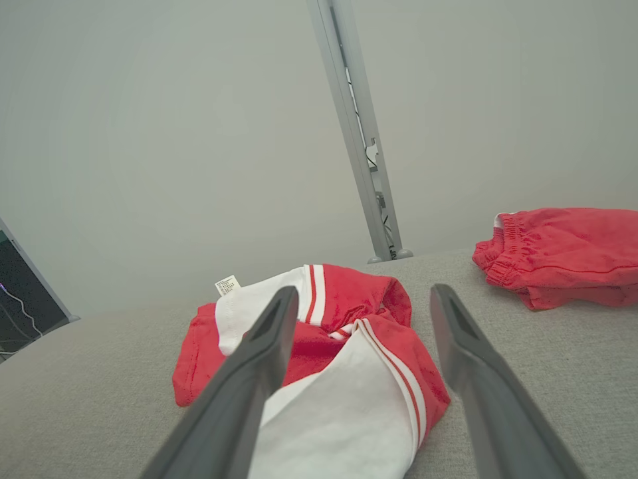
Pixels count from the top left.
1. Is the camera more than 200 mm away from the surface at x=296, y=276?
yes
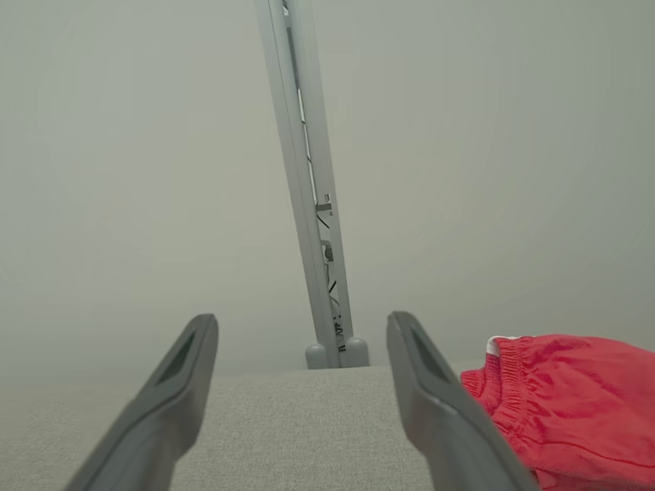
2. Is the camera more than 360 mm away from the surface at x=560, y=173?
yes
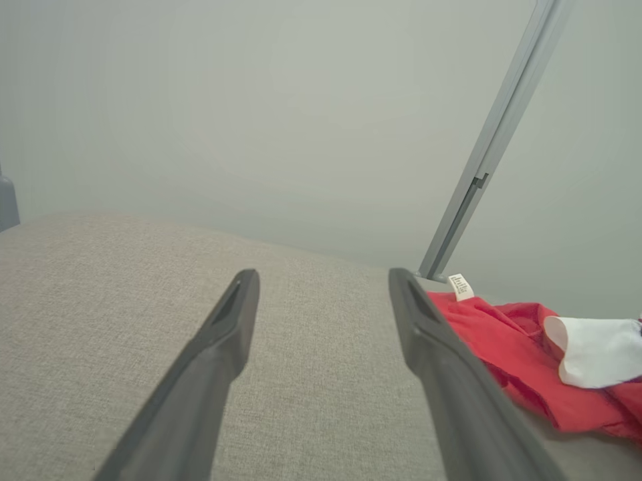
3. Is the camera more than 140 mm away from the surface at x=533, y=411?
yes
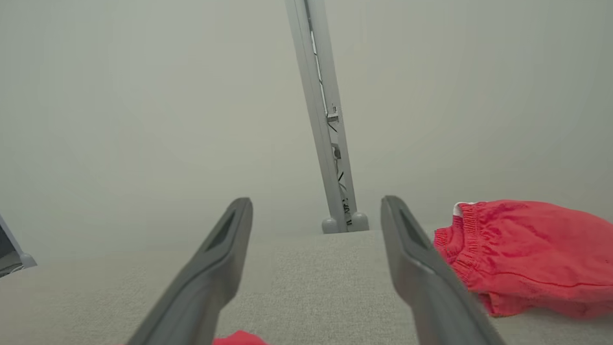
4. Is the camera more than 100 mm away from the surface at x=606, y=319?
yes
